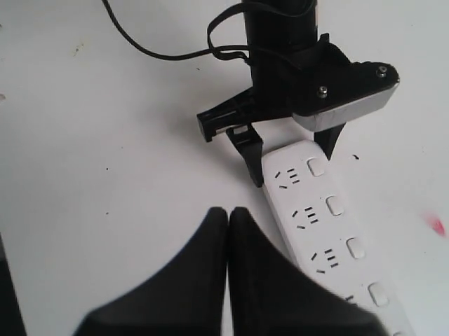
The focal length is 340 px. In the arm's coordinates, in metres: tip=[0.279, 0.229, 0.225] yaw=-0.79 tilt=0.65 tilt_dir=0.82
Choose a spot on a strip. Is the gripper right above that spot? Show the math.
Strip: pixel (330, 232)
Going straight down, the gripper lands at: (226, 255)
Gap right in the image ≈ 0.097 m
Gap up in the image ≈ 0.022 m
Image right, in the arm's axes = (cos(yaw), sin(yaw)) = (cos(-0.79), sin(-0.79)) = (0.704, -0.710)
Image up, in the arm's axes = (-sin(yaw), cos(yaw)) = (0.710, 0.704)
Move = gap right · image right + gap up · image up = 0.097 · (0.704, -0.710) + 0.022 · (0.710, 0.704) = (0.084, -0.053) m
Target = tip + move = (0.279, 0.229) + (0.084, -0.053) = (0.363, 0.176) m
Length of the move = √(0.084² + (-0.053)²) = 0.099 m
Lined up (within 0.02 m)? 0.099 ≥ 0.02, so no
